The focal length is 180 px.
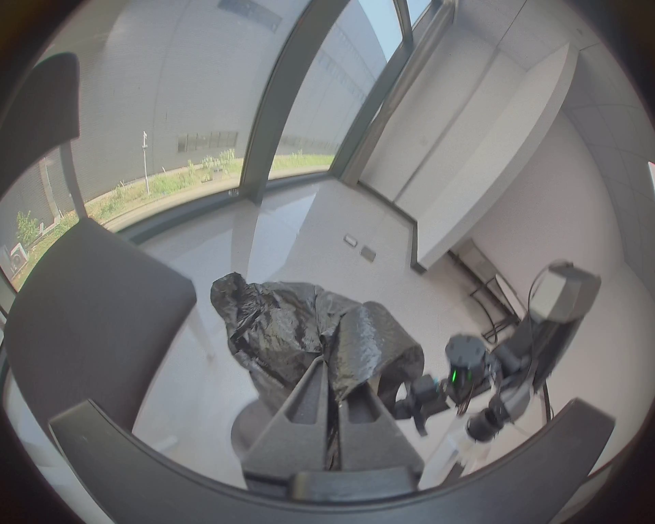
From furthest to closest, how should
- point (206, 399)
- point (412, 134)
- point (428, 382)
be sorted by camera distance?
point (412, 134) > point (206, 399) > point (428, 382)

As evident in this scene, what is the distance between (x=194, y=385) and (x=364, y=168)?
9.173 feet

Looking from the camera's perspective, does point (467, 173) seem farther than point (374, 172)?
No

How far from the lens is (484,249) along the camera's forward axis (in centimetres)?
195.3

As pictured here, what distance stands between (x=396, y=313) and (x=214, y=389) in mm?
1018

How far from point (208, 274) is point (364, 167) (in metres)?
2.205

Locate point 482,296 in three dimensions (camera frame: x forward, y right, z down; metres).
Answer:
(1.992, 2.208, 0.482)

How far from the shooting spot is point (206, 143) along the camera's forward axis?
67.0cm

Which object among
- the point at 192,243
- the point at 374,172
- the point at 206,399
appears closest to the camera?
the point at 206,399

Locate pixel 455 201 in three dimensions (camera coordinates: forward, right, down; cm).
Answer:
(142.0, 122.8, -59.1)

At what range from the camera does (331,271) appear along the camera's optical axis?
1.048m

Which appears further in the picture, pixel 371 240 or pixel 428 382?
pixel 371 240

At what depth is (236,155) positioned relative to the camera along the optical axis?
0.906m

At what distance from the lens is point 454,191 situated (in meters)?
1.606

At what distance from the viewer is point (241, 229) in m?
0.948

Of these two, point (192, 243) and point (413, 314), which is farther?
point (413, 314)

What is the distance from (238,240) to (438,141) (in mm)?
2516

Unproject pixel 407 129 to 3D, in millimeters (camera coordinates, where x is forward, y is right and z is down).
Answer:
(1826, 1030, -1733)

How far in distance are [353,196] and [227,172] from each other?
1511mm

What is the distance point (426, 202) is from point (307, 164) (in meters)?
1.694

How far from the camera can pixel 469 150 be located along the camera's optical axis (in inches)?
62.89

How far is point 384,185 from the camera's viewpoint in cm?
236.2

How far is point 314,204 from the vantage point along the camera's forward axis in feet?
4.948
